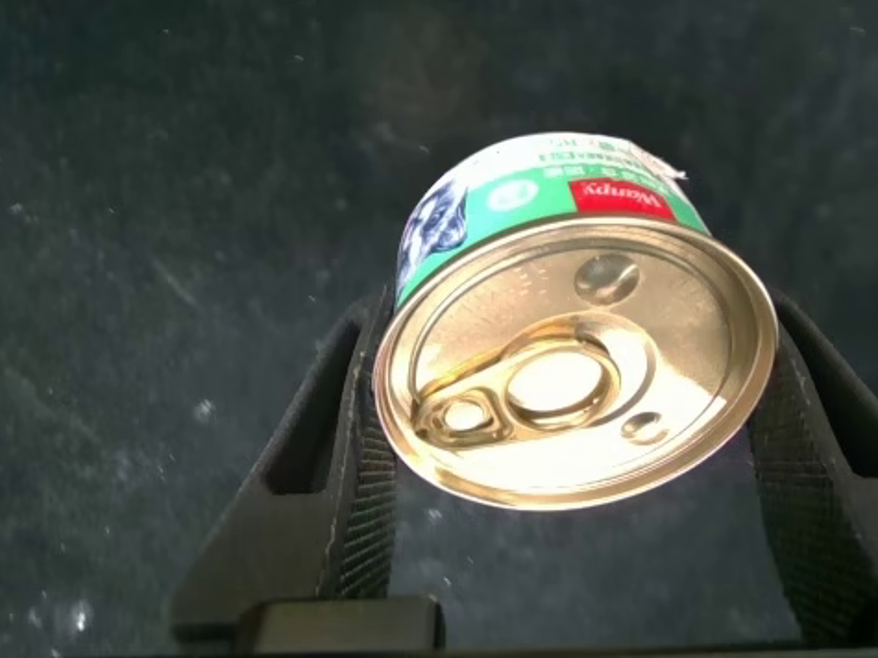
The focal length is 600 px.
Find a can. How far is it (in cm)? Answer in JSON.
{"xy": [573, 361], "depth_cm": 10.0}
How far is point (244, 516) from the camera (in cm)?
7.9
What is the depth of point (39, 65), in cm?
12.3
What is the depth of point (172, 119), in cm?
13.1
